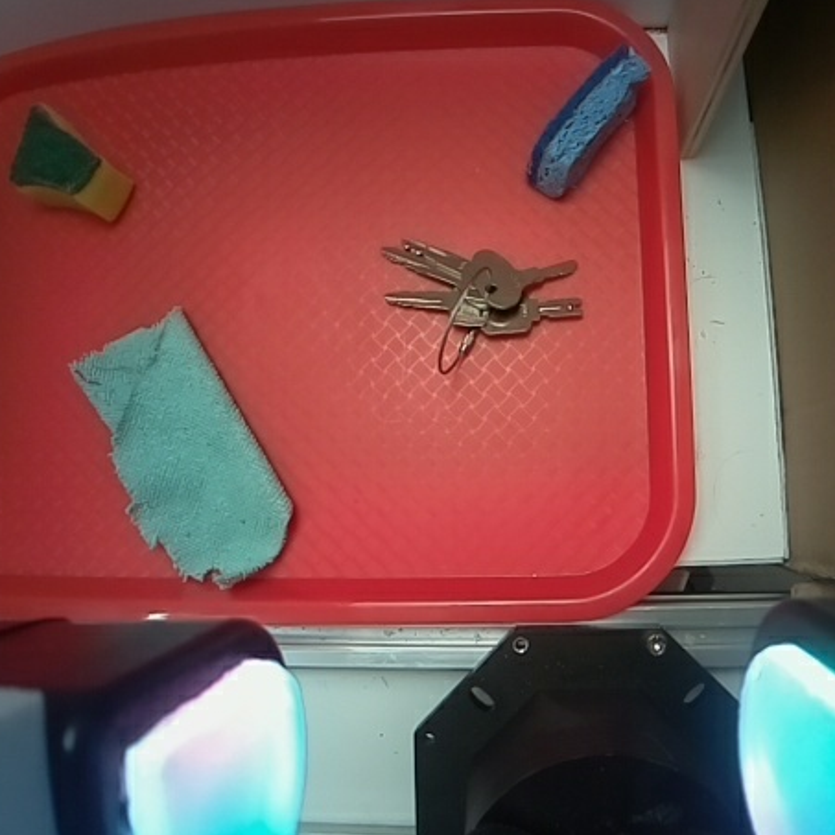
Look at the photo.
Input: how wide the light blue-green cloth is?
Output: 66 millimetres.
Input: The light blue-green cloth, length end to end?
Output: 129 millimetres.
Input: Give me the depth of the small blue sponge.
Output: 277 millimetres.
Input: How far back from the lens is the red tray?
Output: 278 millimetres.
